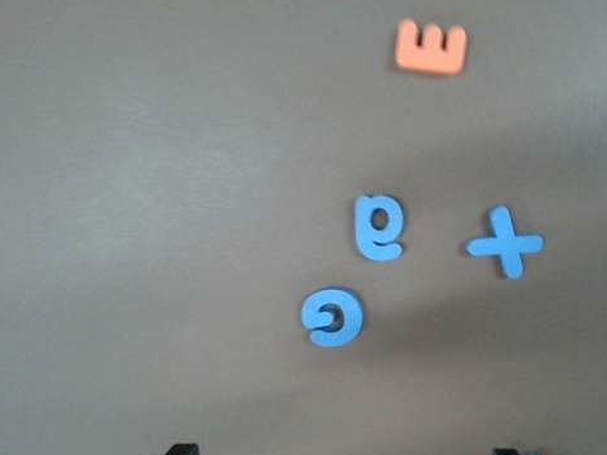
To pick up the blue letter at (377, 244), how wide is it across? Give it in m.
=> Approximately 0.024 m
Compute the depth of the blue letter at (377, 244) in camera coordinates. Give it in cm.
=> Approximately 25.7 cm
